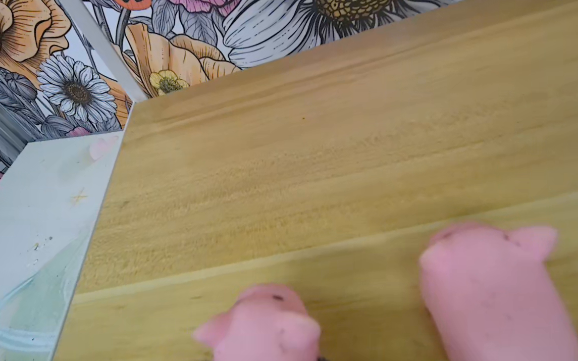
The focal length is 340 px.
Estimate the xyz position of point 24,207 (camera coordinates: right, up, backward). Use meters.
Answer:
(-0.389, -0.037, -0.468)

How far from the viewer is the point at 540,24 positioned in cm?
18.4

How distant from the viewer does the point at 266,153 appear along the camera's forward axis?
176 mm

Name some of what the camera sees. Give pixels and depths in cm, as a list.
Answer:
- pale pink pig toy [262,338]: 8.5 cm

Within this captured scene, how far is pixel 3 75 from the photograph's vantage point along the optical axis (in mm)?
511

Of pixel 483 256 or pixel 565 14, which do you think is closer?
pixel 483 256

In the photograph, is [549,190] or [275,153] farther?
[275,153]

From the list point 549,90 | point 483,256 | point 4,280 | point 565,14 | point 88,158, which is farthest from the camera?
point 88,158

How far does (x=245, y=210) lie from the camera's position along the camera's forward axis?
0.514 feet

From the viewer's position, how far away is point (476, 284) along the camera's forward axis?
0.300 feet

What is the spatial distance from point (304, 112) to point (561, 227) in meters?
0.12

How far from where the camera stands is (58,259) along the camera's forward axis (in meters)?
0.39

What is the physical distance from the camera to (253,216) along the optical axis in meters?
0.15

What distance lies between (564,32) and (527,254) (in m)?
0.14

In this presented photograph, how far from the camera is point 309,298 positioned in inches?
4.91

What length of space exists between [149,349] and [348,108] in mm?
138

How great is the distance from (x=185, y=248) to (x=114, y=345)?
0.04 meters

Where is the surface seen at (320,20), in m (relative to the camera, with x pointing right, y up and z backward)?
(0.033, 0.168, -0.391)
